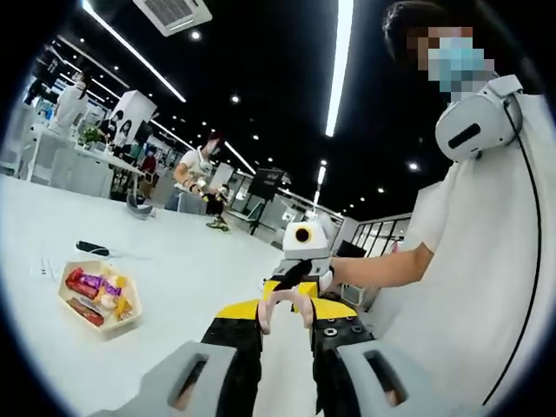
(1) Measure the straight-line distance from the surface at 319,59 to the surface at 379,221.
(1) 5.78m (2) 12.40m
Solution: 1
(2) Depth estimate for the surface at 310,103, please.
(1) 1.70m (2) 2.66m (3) 1.09m (4) 4.16m
Solution: 2
(3) Compared to the surface at 295,367, how much farther from the lens is the surface at 229,267?
(1) 0.33m (2) 0.49m
Solution: 2
(4) Depth to the surface at 193,83, please.
(1) 2.89m (2) 0.70m (3) 1.80m (4) 1.13m
Solution: 1
(5) Camera-to-surface at 319,59 range?
(1) 10.63m (2) 1.69m (3) 3.11m (4) 5.75m
Solution: 2
(6) Estimate depth: the surface at 379,221.
(1) 6.04m (2) 4.02m (3) 1.78m (4) 2.68m
Solution: 1
(7) Quick one: depth of the surface at 251,261?
(1) 1.08m (2) 0.63m (3) 0.36m
Solution: 1
